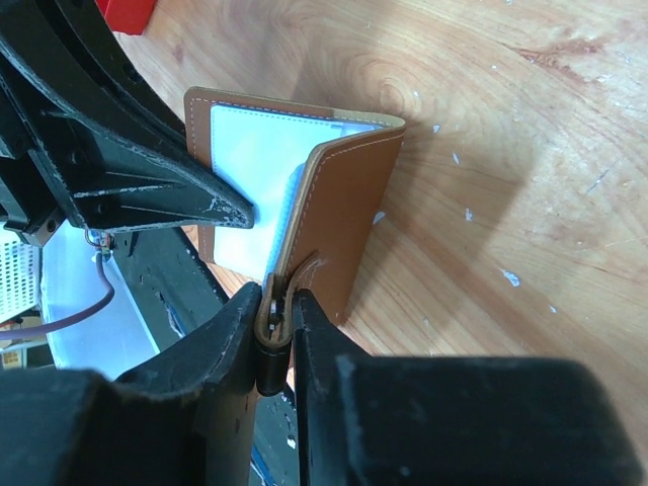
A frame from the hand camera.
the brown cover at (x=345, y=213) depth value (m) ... 0.158
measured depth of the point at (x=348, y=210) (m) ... 0.159
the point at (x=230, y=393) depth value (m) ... 0.086
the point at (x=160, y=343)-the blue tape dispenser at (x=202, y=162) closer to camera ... Can't see any blue tape dispenser
